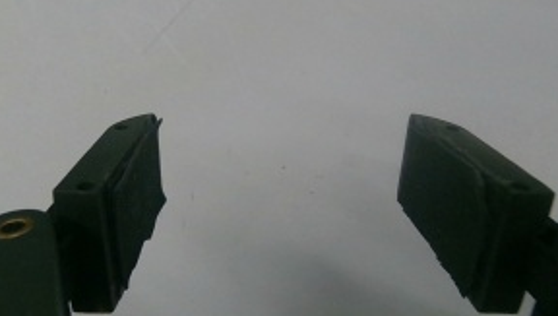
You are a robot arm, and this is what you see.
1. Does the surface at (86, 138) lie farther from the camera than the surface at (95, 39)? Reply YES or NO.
NO
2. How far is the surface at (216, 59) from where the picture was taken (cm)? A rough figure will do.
about 20 centimeters
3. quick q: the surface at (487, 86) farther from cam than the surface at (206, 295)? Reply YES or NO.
YES
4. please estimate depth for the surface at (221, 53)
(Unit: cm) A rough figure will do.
about 20 centimeters
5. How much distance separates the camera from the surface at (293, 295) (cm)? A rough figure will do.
about 13 centimeters
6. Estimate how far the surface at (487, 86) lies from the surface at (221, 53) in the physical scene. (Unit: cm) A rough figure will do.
about 11 centimeters
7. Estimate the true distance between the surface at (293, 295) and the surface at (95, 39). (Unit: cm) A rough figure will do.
about 17 centimeters
